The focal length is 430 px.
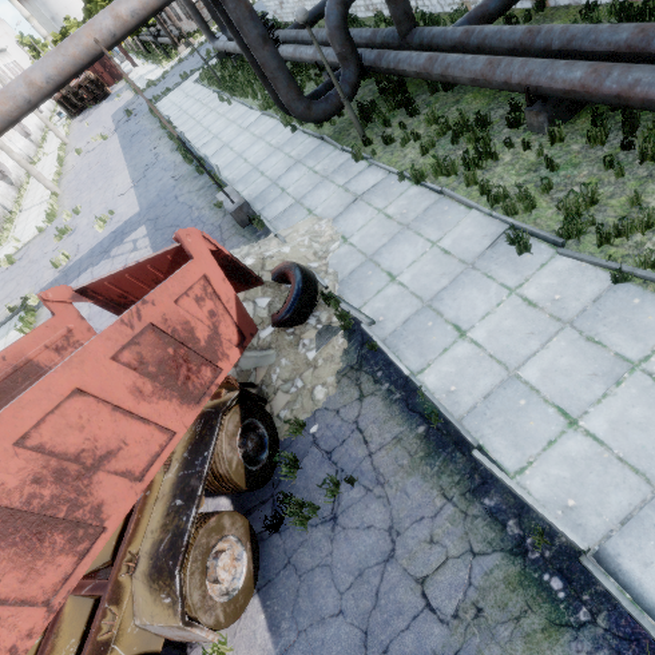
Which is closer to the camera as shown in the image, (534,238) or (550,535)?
(550,535)

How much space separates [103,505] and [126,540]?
1299 millimetres

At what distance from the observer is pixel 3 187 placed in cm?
3391

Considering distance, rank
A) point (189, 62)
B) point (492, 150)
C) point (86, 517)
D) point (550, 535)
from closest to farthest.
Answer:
point (86, 517) → point (550, 535) → point (492, 150) → point (189, 62)

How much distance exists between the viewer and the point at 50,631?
4.90 metres

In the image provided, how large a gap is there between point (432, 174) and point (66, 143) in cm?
4385

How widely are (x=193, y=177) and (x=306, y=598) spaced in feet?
52.4

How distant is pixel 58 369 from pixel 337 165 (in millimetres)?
9497

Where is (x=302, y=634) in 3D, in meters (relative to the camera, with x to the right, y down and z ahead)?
(-0.27, 3.61, 5.15)

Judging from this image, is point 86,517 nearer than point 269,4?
Yes

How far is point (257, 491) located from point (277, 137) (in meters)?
12.7

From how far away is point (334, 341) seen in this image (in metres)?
7.65

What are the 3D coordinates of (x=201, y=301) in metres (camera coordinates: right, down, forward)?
(-1.67, -0.36, 5.89)

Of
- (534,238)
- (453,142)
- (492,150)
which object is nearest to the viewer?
(534,238)

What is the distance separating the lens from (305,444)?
6743 mm

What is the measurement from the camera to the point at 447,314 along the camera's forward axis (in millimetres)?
6764

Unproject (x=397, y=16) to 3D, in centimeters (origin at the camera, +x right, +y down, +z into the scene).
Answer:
(192, -834, 1117)

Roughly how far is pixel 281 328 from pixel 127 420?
3.89 metres

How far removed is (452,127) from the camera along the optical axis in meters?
9.70

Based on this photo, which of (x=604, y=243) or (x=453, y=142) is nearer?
(x=604, y=243)

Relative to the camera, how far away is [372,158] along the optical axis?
10.8m

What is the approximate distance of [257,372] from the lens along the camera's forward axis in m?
7.92

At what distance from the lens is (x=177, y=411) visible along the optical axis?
507 centimetres
